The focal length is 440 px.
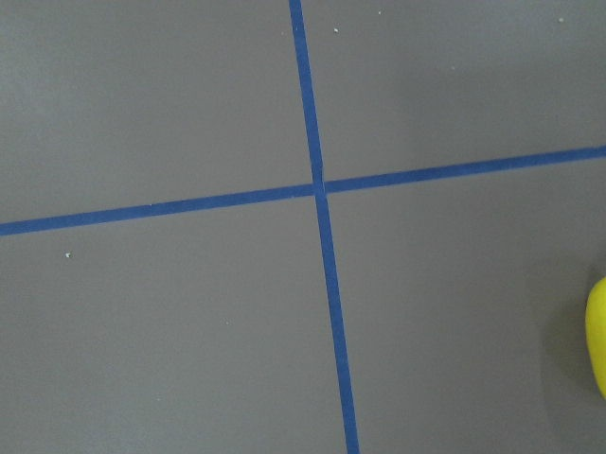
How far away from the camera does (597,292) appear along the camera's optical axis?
332 mm

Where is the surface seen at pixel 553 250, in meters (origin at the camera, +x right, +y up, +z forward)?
(0.208, -0.018, 0.365)

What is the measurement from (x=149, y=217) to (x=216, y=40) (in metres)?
0.156

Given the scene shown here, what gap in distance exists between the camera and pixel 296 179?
36.2cm

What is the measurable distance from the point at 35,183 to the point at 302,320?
0.244 meters

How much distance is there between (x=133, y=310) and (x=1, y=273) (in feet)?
0.365

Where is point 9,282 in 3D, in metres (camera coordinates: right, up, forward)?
(-0.237, -0.043, 0.354)

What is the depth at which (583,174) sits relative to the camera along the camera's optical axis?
1.204 ft

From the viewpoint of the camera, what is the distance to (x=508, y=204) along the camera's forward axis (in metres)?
0.365

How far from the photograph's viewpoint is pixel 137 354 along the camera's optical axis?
0.354 meters

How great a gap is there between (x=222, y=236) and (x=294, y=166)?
3.27 inches

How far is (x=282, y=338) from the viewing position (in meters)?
0.357

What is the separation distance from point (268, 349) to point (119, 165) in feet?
0.632

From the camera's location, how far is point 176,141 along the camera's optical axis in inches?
14.19

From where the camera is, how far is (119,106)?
1.182 feet

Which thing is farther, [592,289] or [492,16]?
[492,16]

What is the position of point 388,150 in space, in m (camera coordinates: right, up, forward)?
(0.071, 0.065, 0.365)

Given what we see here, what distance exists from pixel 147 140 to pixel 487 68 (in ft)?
0.948

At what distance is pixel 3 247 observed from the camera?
1.164 ft
